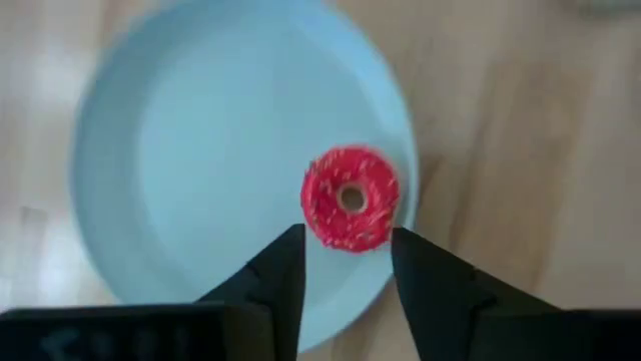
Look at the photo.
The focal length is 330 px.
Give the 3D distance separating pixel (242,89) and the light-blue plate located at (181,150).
About 5.2cm

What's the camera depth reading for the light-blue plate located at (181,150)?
About 19.0cm

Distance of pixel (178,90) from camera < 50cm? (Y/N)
Y

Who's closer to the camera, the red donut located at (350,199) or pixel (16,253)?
The red donut located at (350,199)

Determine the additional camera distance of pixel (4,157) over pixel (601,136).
About 7.8cm

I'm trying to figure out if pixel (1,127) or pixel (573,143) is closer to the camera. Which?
Pixel (573,143)

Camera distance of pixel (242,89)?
About 17.9cm

